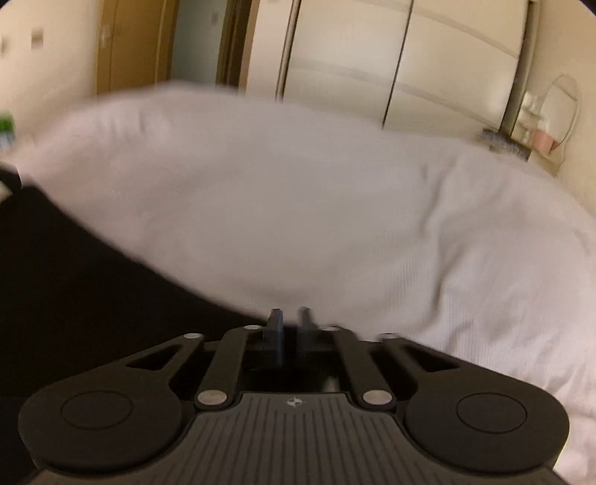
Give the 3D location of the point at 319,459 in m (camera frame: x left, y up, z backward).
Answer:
(-0.004, -0.037, -0.040)

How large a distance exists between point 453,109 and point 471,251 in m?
1.77

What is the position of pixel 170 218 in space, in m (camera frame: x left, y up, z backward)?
(0.144, 0.041, -0.291)

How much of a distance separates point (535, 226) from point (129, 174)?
58.6cm

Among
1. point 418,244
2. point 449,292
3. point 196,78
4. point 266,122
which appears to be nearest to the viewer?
point 449,292

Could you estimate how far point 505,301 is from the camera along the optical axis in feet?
0.72

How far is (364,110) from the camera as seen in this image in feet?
5.58

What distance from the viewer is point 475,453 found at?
0.04 m

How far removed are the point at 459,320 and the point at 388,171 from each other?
328mm

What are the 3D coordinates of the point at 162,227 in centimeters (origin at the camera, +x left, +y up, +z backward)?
(14.7, 3.0, -27.8)

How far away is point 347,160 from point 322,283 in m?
0.33

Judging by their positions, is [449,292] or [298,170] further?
[298,170]

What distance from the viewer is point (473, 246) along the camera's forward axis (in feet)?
0.93

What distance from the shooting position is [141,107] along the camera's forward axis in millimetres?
506

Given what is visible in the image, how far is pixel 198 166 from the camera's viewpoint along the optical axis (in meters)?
0.40

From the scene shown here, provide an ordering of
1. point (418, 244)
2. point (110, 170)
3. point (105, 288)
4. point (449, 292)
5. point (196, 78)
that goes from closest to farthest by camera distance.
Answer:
point (105, 288), point (449, 292), point (418, 244), point (110, 170), point (196, 78)

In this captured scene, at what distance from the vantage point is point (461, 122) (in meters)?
1.51

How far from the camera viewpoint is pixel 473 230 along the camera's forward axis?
1.019 ft

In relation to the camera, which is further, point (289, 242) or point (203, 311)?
point (289, 242)

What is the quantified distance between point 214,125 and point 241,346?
0.57 meters

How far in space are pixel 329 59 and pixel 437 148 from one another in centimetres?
138.5

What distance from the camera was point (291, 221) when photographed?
1.028 feet

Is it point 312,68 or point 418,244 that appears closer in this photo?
point 418,244
